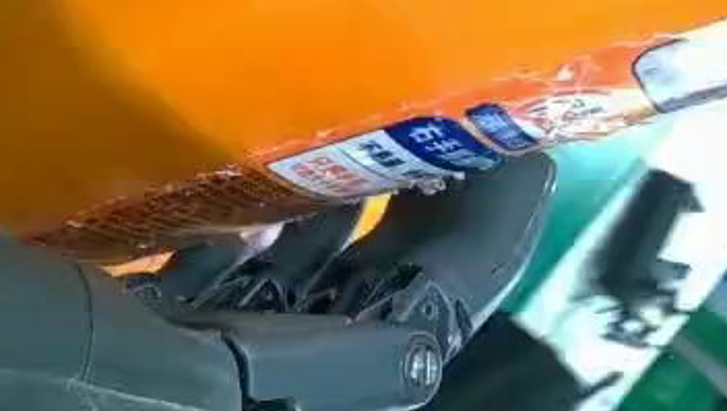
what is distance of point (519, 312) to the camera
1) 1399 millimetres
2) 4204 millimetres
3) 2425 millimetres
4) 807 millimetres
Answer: 4) 807 millimetres
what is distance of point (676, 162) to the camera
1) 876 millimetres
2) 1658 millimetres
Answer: 1) 876 millimetres
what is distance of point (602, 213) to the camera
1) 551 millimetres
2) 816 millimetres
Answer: 2) 816 millimetres
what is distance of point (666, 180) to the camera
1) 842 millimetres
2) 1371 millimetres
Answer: 1) 842 millimetres
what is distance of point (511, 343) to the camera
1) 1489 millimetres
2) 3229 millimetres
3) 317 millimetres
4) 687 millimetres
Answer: 4) 687 millimetres
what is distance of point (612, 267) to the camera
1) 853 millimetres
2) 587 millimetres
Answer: 1) 853 millimetres
